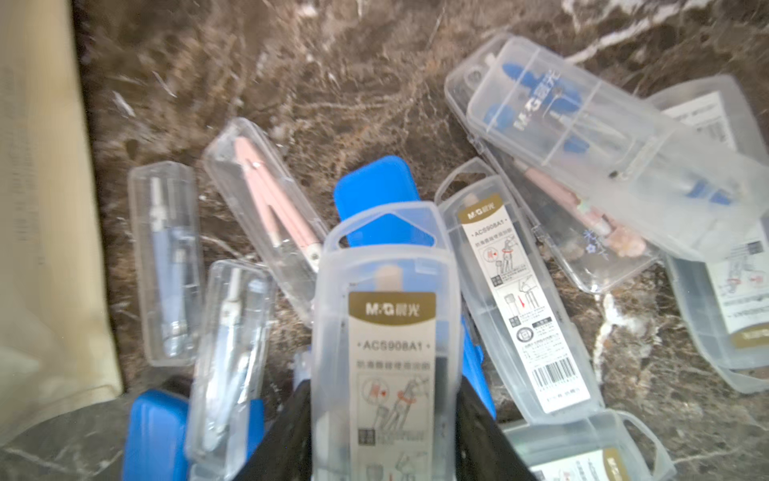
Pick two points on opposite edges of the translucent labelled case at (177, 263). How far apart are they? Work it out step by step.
Actual span ≈ 5.2 cm
Edge pixels: (135, 267), (201, 261)
Apparent span = √((201 − 135)² + (267 − 261)²) = 66 px
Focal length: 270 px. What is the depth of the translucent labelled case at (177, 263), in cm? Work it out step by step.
Distance from the camera = focal length × actual span / apparent span = 270 × 5.2 / 66 = 21.3 cm
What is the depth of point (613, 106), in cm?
11.9
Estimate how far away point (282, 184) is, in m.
0.180
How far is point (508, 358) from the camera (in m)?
0.148
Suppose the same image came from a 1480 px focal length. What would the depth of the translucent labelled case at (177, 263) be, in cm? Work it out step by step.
Distance from the camera = focal length × actual span / apparent span = 1480 × 5.2 / 66 = 116.6 cm
